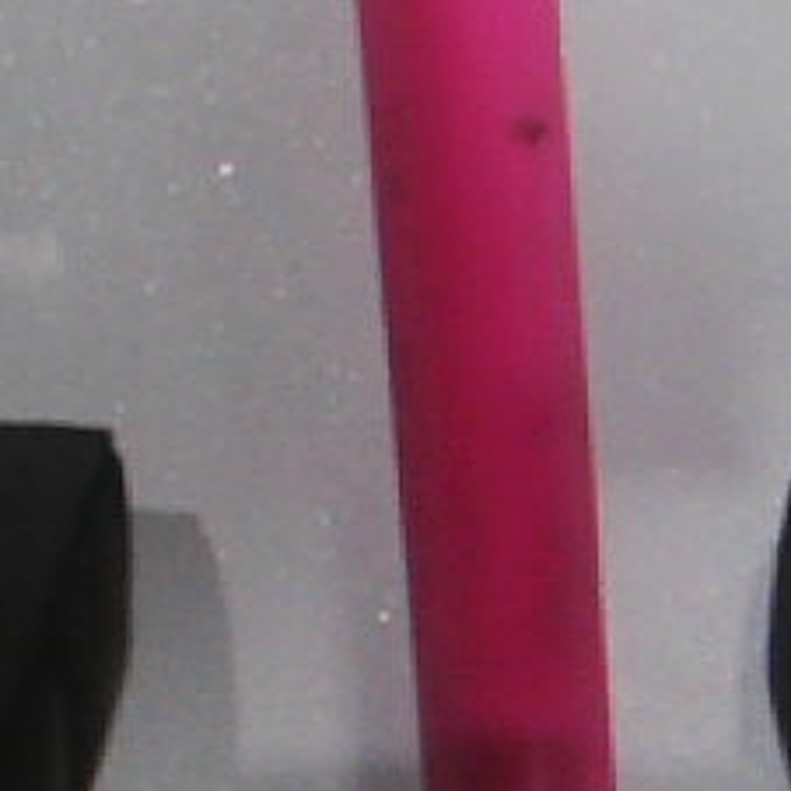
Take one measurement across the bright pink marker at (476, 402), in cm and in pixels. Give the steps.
Actual span ≈ 1.4 cm
Endpoints: (397, 409), (585, 394)
Span in pixels = √((585 - 397)² + (409 - 394)²) = 189 px
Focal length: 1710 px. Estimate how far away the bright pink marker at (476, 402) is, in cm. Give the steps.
Depth = focal length · actual span / span in pixels = 1710 · 1.4 / 189 = 12.7 cm
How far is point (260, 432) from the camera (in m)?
0.14
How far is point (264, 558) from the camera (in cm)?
14.3
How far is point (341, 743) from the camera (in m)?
0.14
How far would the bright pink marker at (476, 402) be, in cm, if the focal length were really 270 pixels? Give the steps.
Depth = focal length · actual span / span in pixels = 270 · 1.4 / 189 = 2.0 cm
